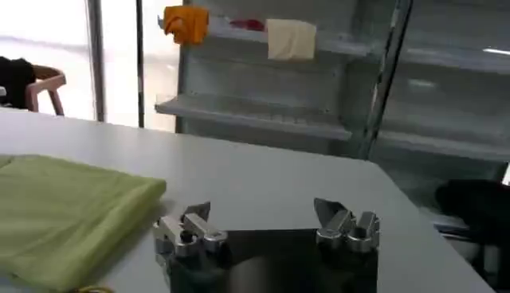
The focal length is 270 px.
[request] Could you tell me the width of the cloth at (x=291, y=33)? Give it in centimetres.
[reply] 19.1 centimetres or so.
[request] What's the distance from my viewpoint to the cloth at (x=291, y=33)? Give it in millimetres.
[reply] It's 1070 millimetres away.
